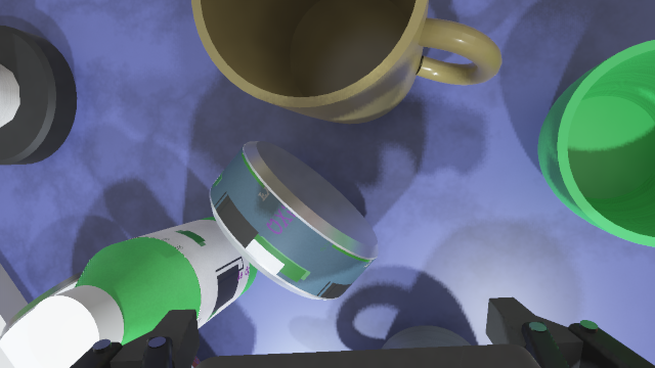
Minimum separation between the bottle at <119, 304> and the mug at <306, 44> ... 81 mm
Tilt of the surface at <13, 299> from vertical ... 0 degrees
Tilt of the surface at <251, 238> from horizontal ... 6 degrees
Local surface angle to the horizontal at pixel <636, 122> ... 0 degrees
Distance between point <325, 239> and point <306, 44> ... 126 mm
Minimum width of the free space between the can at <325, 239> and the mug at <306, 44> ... 23 mm
